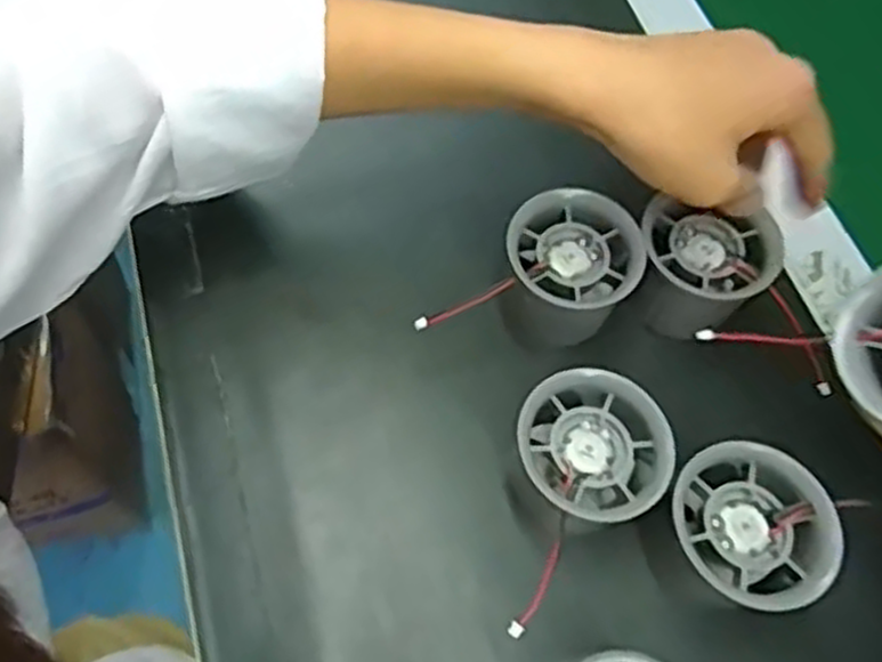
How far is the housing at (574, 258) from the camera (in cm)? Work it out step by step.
Edges: (574, 187), (574, 347)
Real size: about 7.2 cm
Size in the image = 347 - 187 = 160 px
Focal length: about 860 px
Distance = focal length * real size / size in the image = 860 * 7.2 / 160 = 38.7 cm
